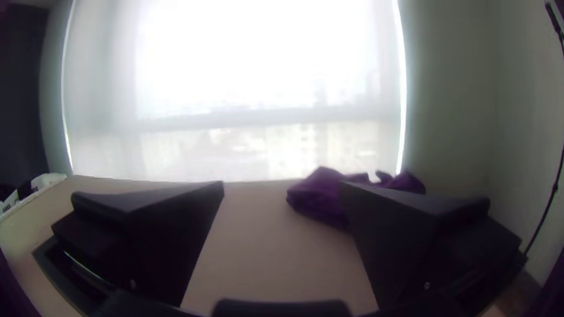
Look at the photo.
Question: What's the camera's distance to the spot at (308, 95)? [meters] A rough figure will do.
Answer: 0.74

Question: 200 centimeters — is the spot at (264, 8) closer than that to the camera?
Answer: Yes

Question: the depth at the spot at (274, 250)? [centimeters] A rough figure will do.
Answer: 29

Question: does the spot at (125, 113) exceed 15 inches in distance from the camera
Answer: Yes

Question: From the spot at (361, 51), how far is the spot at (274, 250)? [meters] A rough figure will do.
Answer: 0.74

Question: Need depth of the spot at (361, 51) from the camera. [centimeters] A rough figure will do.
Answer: 71

